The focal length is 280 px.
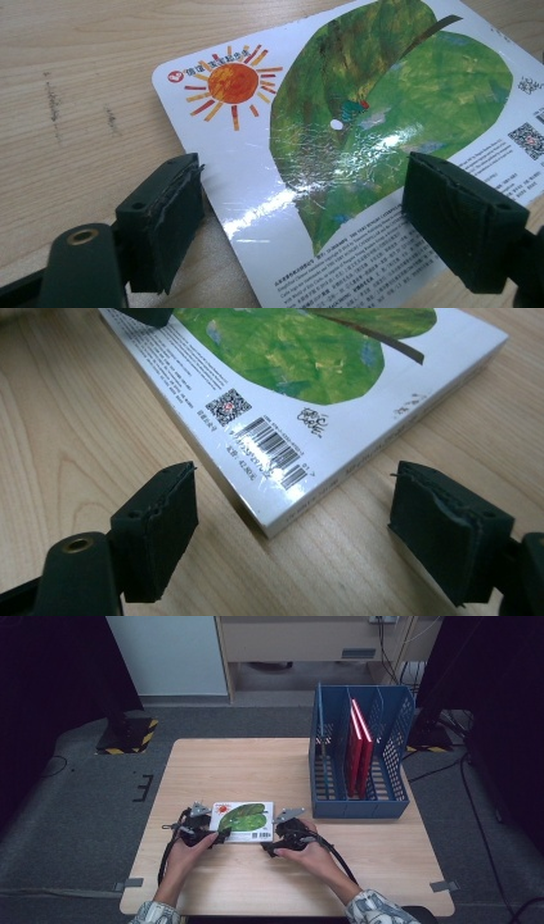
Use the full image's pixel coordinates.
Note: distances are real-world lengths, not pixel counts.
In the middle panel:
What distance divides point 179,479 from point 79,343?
0.148m

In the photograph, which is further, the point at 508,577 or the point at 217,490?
the point at 217,490

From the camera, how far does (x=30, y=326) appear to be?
180 mm

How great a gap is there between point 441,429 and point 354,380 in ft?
0.141

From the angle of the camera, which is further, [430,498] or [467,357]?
[467,357]

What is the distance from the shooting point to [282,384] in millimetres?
117

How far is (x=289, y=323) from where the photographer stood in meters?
0.134

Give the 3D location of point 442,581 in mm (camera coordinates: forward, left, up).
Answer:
(72, -44, -30)

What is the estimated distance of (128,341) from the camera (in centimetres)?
14.5

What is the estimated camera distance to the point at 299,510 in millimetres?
103

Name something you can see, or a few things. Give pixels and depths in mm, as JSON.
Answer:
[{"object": "book", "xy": [308, 363], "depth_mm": 121}]

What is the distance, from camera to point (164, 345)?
0.139m

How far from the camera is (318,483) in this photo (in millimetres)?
96

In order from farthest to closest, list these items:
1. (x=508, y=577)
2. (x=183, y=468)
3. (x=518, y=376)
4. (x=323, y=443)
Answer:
(x=518, y=376) > (x=323, y=443) > (x=183, y=468) > (x=508, y=577)

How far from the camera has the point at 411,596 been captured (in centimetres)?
9.3

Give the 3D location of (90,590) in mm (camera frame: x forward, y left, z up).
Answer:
(48, 31, -22)

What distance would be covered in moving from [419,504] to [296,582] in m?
0.048

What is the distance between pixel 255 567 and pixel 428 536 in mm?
57
